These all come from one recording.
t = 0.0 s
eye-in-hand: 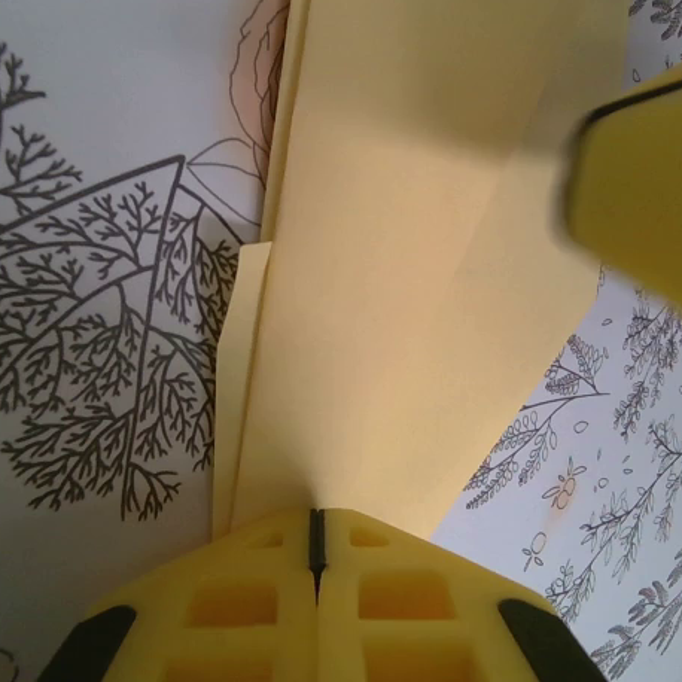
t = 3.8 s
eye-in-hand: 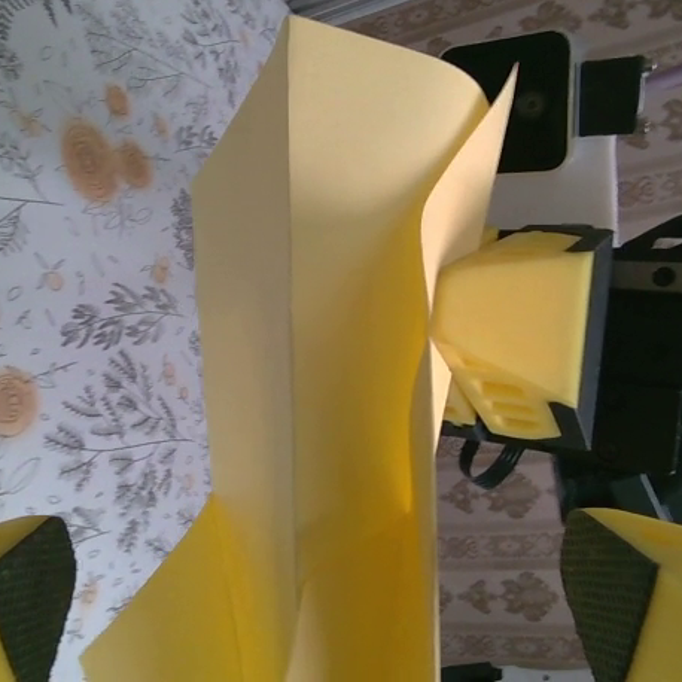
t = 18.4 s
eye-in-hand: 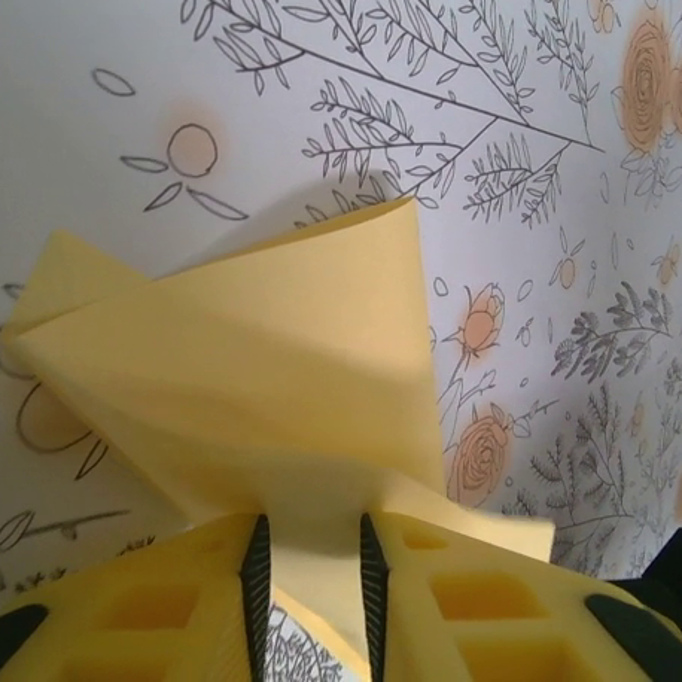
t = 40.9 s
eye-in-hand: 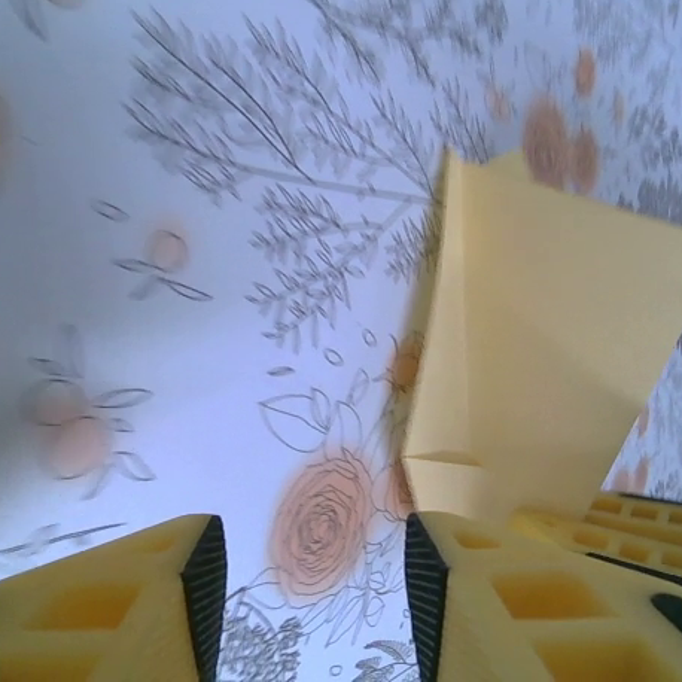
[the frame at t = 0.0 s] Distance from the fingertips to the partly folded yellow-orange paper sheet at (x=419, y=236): 2.1 in.
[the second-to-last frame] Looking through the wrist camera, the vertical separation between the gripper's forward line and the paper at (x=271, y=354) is 0.9 in up.
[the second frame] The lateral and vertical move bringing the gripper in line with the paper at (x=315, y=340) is 0.0 in to the left and 1.1 in up.
